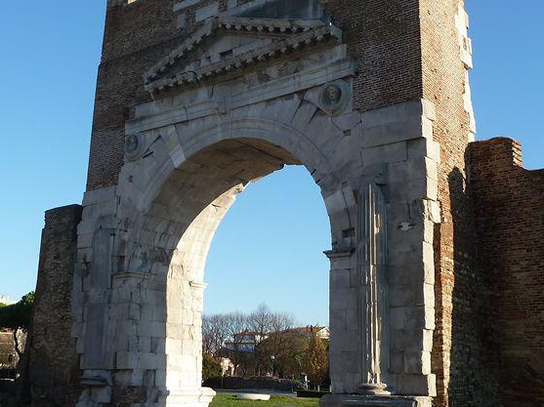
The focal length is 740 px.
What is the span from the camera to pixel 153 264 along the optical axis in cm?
1693

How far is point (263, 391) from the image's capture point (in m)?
35.0

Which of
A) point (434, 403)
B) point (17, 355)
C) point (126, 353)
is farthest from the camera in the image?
point (17, 355)

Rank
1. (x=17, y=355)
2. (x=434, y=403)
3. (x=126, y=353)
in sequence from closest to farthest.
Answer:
(x=434, y=403)
(x=126, y=353)
(x=17, y=355)

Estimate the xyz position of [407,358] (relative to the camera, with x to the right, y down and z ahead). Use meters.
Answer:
(2.13, 2.43, 11.63)

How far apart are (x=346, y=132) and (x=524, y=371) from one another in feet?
17.1

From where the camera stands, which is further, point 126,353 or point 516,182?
point 126,353

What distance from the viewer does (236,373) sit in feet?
198

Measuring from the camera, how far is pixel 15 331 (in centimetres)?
4936

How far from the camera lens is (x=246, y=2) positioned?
16.1 m

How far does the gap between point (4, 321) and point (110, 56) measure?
1391 inches

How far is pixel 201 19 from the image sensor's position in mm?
16953

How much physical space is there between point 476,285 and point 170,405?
23.0 ft

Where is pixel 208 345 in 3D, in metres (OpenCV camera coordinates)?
(-6.29, 14.05, 74.06)

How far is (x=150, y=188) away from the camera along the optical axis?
1660 centimetres

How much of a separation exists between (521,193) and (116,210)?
885cm

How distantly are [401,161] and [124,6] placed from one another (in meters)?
9.80

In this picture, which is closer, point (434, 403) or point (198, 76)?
point (434, 403)

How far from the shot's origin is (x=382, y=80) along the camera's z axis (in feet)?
43.3

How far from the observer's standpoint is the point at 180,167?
16.3m

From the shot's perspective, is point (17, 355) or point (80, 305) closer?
point (80, 305)

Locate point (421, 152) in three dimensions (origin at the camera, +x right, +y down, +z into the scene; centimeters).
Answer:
(249, -85, 1229)

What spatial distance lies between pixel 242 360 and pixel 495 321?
48895 mm
